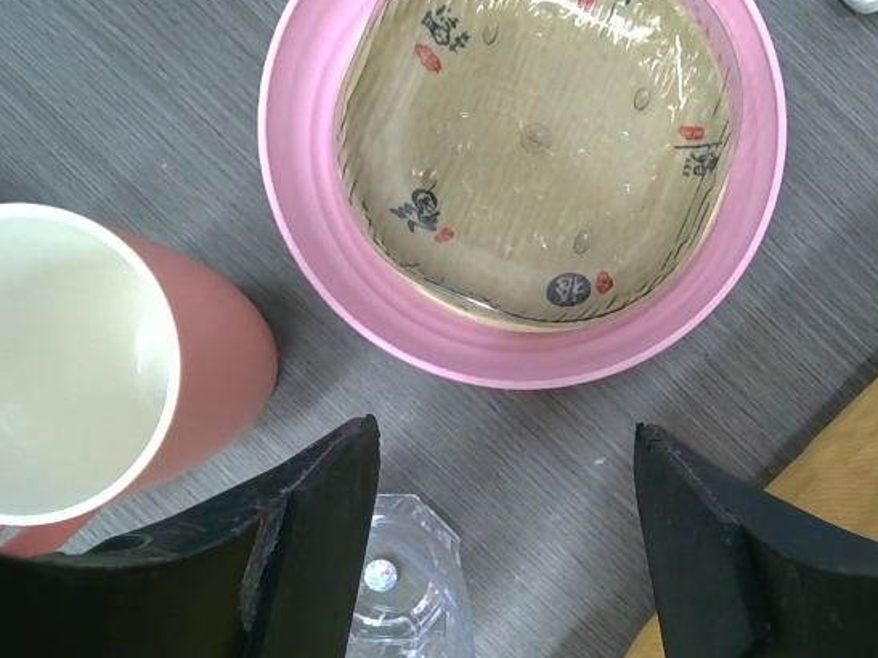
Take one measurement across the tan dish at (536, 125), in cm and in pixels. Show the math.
Physical size ≈ 14.8 cm
Edges: (339, 154), (731, 154)
Apparent size = 731 - 339 = 392 px
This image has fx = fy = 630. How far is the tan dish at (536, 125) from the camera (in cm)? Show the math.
Distance from the camera = focal length · physical size / apparent size = 630 · 14.8 / 392 = 23.8 cm
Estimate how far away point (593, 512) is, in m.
0.263
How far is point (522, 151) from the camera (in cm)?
25.1
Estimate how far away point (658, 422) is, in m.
0.264
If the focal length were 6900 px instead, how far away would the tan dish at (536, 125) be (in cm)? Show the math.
Distance from the camera = focal length · physical size / apparent size = 6900 · 14.8 / 392 = 260.5 cm
